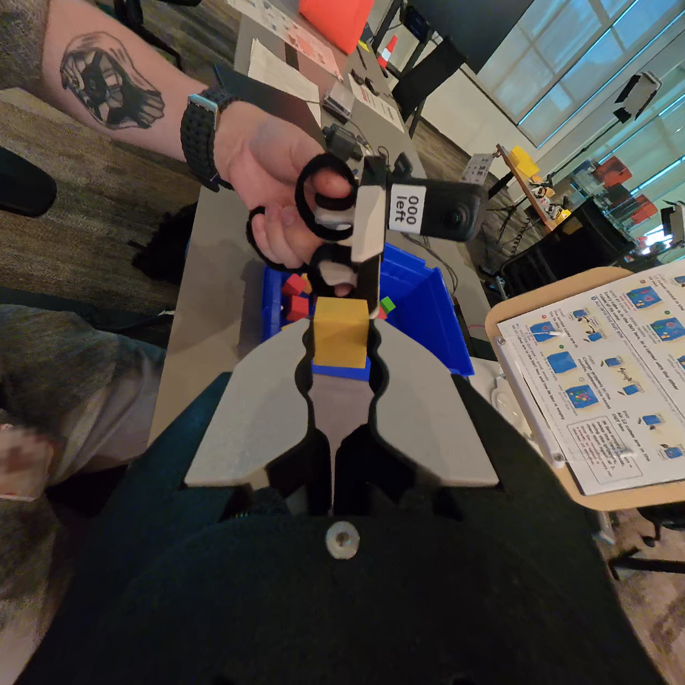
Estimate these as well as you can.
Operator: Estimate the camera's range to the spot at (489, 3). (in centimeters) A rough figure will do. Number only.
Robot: 258
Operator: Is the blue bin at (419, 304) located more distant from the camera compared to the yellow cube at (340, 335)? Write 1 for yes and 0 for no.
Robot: 1
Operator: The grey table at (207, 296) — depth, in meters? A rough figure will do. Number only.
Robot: 0.36
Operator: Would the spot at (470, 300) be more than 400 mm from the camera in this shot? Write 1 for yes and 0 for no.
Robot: 1
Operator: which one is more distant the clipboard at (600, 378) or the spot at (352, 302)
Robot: clipboard at (600, 378)
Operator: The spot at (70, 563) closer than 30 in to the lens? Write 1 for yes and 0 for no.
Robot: 1
